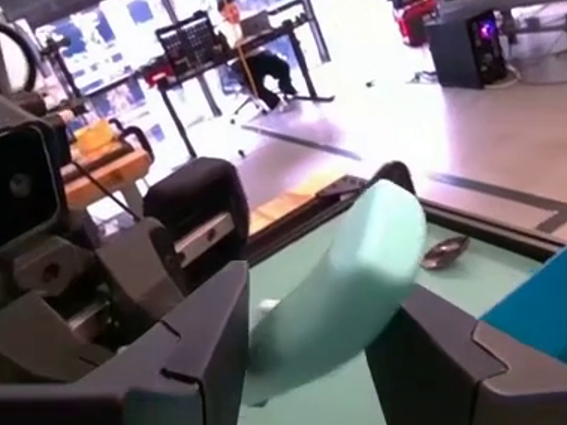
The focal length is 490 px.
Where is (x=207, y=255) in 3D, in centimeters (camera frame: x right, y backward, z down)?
(-3.6, -22.9, 2.0)

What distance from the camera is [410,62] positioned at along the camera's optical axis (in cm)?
456.3

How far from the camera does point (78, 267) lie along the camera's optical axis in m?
0.181

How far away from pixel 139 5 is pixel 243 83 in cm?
118.9

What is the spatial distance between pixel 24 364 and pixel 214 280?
0.268ft

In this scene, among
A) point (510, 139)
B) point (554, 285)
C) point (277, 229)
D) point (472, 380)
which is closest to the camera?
point (472, 380)

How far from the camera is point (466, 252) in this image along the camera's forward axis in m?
0.500

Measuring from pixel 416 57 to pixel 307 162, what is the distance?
1.890 metres

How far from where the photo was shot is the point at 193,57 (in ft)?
14.608

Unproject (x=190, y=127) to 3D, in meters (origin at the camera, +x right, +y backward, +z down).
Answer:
(-0.900, -4.702, -0.820)

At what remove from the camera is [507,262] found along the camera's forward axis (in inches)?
18.22

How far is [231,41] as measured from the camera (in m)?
4.561

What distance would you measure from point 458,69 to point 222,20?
7.349 feet

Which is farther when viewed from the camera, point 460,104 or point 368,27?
point 368,27

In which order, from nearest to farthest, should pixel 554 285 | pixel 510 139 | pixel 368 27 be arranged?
pixel 554 285, pixel 510 139, pixel 368 27

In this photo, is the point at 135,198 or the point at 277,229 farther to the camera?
the point at 135,198

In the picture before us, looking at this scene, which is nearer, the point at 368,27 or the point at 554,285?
the point at 554,285

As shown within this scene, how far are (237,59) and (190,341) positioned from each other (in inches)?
191.22

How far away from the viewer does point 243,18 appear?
462.3 cm

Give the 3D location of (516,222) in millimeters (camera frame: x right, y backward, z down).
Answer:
(931, -1972, 38)

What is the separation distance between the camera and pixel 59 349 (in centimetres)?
14.3

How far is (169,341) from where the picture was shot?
6.8 cm

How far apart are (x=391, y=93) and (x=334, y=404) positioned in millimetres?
3971
